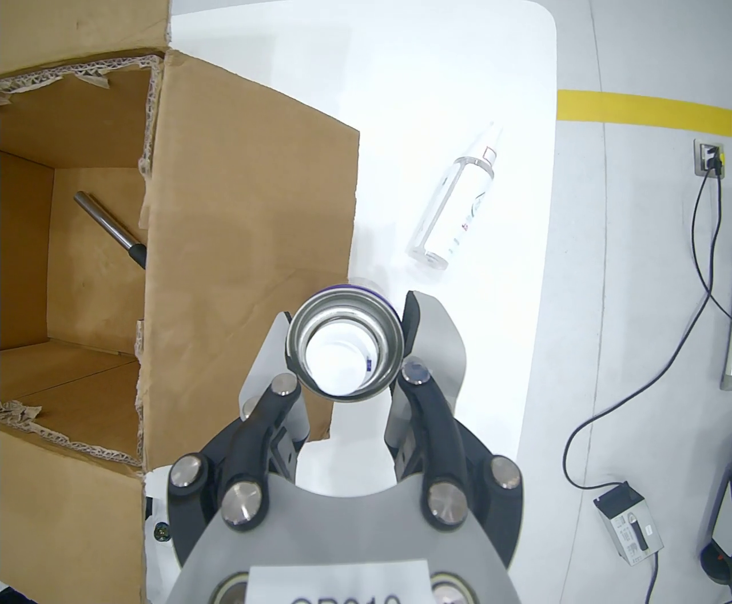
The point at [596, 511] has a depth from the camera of 0.814 m.
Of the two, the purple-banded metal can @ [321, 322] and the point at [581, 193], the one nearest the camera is the purple-banded metal can @ [321, 322].
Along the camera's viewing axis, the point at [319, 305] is 0.101 m out.
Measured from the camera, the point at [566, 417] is 0.817 m away.
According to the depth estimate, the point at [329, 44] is 0.272 m from the camera.
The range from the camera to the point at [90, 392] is 0.235 m.
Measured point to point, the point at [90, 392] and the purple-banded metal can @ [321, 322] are 0.271 m apart.
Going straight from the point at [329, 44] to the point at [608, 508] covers 1.299 m.
